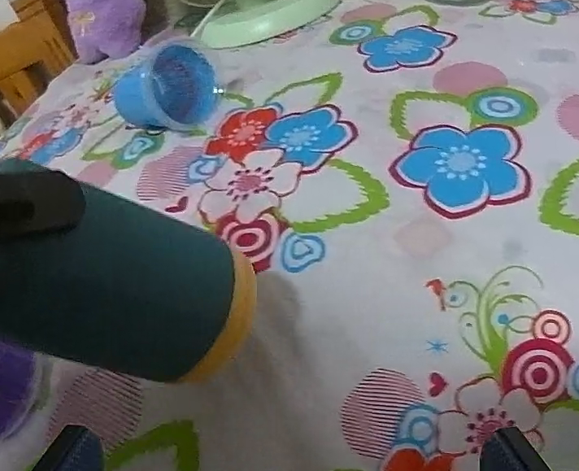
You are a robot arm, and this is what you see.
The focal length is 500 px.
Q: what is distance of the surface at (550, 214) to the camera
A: 9.1 inches.
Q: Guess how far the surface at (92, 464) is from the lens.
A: 4.0 inches.
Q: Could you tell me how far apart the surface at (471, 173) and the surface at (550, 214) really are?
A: 2.1 inches.
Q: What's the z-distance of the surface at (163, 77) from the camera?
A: 15.4 inches.
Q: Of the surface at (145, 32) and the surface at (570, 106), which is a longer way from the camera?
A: The surface at (145, 32).
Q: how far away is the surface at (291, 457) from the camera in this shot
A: 7.2 inches.
